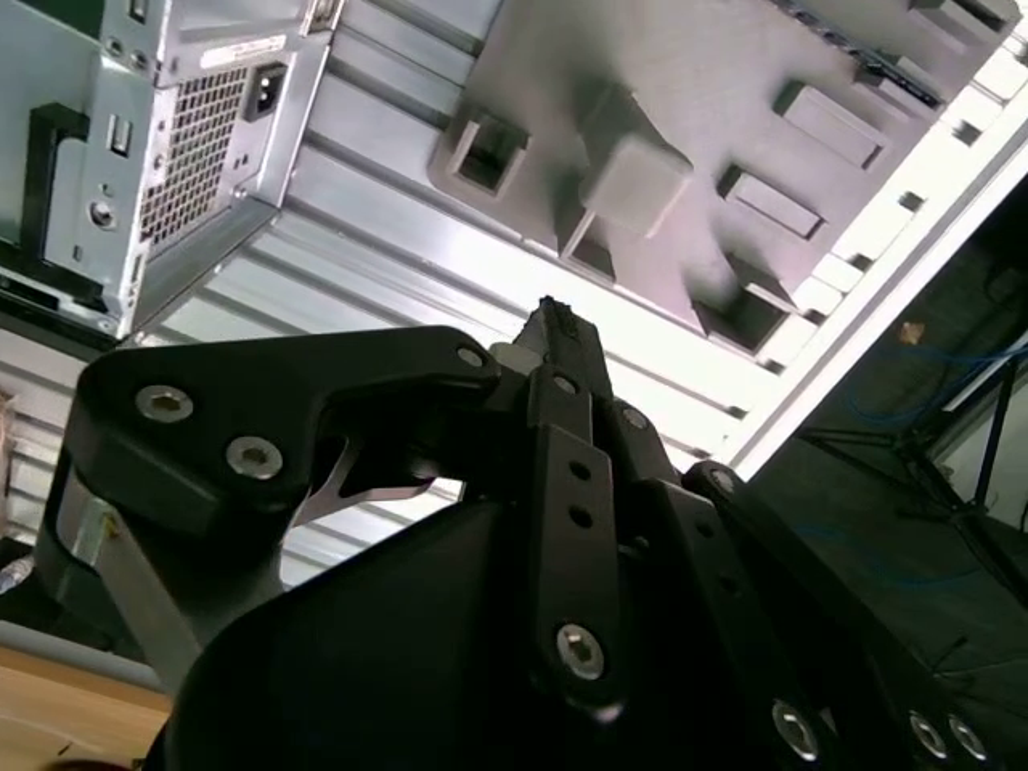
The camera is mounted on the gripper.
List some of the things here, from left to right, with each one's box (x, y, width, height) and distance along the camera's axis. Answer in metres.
metal power supply: [0, 0, 342, 339], 0.180 m
gray plastic panel: [430, 0, 569, 326], 0.310 m
black tripod: [798, 357, 230, 252], 1.137 m

